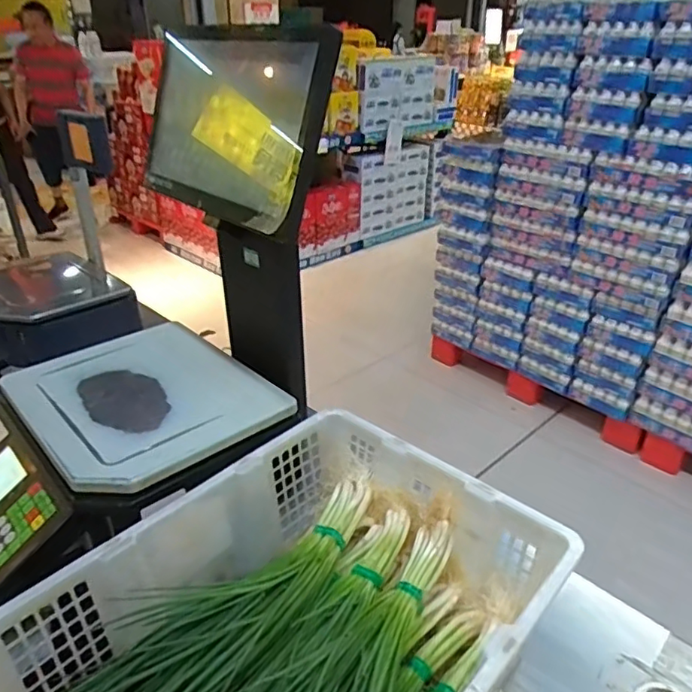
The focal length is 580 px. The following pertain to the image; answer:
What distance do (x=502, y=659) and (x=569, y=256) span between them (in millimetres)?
1895

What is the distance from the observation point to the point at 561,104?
1.992m

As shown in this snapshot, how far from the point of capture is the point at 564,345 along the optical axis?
2.245 m

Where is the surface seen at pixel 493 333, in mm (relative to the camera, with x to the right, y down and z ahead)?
(639, -54, 2498)

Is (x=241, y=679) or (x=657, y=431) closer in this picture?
(x=241, y=679)

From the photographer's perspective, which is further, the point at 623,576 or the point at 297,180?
the point at 623,576

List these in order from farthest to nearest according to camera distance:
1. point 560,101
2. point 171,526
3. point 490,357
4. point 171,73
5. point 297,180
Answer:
point 490,357 > point 560,101 > point 171,73 > point 297,180 > point 171,526

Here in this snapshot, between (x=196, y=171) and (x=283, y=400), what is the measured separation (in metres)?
0.346

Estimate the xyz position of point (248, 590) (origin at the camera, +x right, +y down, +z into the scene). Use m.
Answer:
(-0.097, 0.243, 0.574)

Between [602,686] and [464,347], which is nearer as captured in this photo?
[602,686]

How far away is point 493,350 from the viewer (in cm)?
251.5

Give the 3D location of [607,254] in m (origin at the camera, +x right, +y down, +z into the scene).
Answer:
(0.913, -0.319, 2.009)

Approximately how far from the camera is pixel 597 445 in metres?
2.217

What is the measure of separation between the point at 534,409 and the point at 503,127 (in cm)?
114.5

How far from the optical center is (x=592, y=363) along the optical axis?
7.112 feet

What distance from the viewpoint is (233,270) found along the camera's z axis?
2.987 feet

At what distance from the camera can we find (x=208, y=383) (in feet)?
2.668

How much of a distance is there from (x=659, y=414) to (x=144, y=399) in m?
1.917

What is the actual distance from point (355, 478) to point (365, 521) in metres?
0.056

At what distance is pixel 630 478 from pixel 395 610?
1.888m

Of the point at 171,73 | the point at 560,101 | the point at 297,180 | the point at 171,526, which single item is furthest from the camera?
the point at 560,101

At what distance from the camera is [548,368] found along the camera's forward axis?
7.561 feet

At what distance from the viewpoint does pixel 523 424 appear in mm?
2486
